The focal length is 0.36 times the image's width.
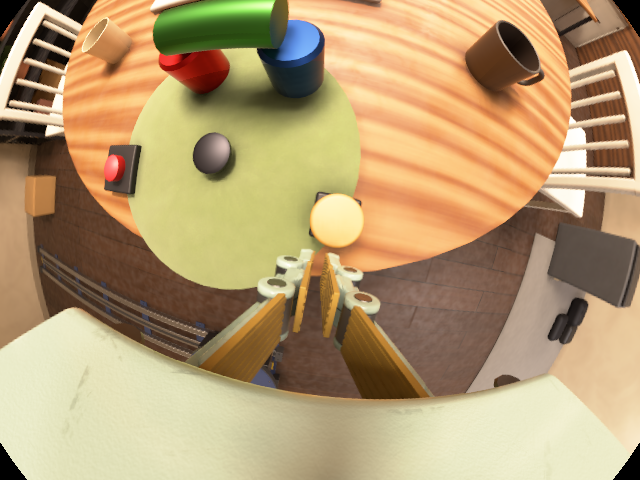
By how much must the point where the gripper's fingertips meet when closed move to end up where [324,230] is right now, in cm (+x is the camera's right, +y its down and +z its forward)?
(0.7, -4.0, 1.5)

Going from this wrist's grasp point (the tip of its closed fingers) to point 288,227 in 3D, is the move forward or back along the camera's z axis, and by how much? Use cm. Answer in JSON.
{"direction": "forward", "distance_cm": 7.6}

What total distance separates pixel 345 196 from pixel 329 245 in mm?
48

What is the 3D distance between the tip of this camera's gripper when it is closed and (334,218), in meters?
0.055

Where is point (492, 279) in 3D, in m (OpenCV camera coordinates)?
(1.038, 0.238, 1.086)

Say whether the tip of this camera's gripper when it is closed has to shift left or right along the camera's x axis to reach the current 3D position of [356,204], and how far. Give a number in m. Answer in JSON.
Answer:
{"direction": "right", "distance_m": 0.036}

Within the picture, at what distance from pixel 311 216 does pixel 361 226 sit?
0.048 m

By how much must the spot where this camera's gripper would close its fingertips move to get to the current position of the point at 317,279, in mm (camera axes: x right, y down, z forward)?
(-9, 158, 883)

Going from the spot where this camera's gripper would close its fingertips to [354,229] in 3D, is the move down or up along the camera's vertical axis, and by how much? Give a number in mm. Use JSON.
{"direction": "up", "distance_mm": 41}

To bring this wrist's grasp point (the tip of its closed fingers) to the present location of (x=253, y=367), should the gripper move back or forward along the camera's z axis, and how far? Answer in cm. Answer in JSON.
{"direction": "back", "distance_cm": 11.4}

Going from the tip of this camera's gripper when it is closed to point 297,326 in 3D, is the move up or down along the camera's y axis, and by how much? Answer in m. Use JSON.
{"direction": "down", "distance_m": 0.022}

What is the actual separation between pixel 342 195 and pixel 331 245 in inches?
1.89

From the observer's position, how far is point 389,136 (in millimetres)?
260

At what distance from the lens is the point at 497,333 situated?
1.166m

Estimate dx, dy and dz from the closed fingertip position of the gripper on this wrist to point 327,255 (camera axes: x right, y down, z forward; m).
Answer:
(0.009, -0.017, 0.009)

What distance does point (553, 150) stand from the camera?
25.0cm

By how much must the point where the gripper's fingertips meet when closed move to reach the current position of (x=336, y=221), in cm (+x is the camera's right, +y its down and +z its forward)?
(1.8, -4.8, 1.3)

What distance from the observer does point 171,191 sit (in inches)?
10.41

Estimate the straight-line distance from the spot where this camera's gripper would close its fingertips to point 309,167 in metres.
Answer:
0.132

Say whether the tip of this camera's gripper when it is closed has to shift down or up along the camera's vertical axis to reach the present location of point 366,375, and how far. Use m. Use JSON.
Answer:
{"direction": "down", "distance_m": 0.029}
